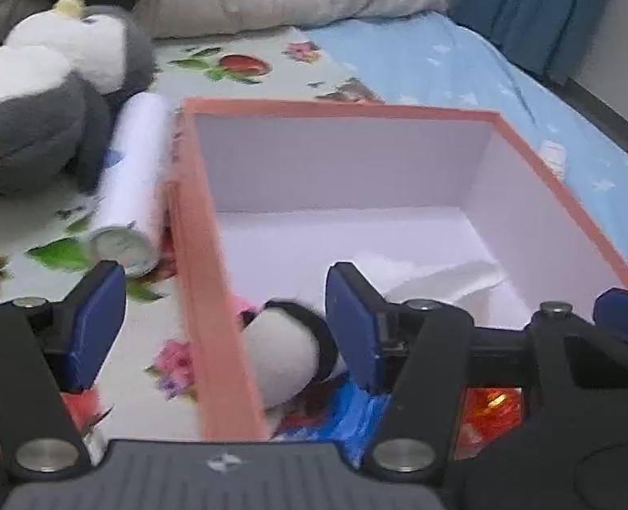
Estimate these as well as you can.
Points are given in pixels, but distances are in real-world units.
Going straight from point (283, 255) to point (382, 65) covers 43.5 cm.
Going straight from point (52, 416) to point (486, 254) covers 56.1 cm.
Going straight from point (273, 233) to point (145, 419) covers 22.1 cm.
The camera sees point (382, 65) at a depth of 84.2 cm.
